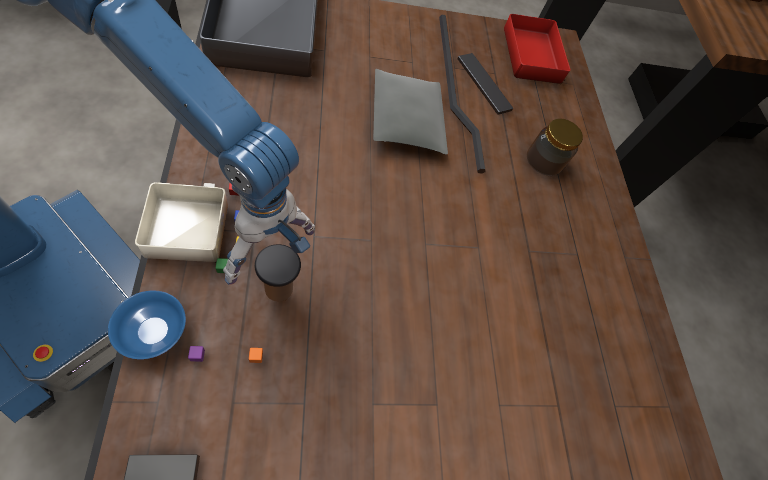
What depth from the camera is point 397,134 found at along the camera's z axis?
1.081 meters

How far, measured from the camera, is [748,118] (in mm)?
2656

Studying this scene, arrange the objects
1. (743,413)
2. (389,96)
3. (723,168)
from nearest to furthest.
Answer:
(389,96) → (743,413) → (723,168)

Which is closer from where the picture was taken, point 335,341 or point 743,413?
point 335,341

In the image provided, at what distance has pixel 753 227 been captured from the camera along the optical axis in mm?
2417

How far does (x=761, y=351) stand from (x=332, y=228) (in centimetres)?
213.4

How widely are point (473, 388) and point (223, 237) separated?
57.0cm

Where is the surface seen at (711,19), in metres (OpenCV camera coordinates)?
(1.041, -0.701, 1.485)

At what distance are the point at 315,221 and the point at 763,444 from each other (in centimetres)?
204.4

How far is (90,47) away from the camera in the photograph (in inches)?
86.58

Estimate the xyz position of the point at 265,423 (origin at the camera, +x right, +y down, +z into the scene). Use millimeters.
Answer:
(-200, 309, 788)

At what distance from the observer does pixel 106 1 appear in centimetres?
46.9

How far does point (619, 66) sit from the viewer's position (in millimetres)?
2873

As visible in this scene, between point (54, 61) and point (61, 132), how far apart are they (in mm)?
425

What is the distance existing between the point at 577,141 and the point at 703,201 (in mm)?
1818

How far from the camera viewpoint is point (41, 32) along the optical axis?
2.189 m

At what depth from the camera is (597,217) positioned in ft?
3.732

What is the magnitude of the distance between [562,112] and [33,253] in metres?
1.598

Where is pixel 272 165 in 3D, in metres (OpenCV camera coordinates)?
(-0.127, -0.085, 0.532)

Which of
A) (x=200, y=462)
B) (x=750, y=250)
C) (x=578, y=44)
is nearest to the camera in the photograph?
(x=200, y=462)

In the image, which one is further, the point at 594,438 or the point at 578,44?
the point at 578,44

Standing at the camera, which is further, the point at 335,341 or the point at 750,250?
the point at 750,250

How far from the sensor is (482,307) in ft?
3.167
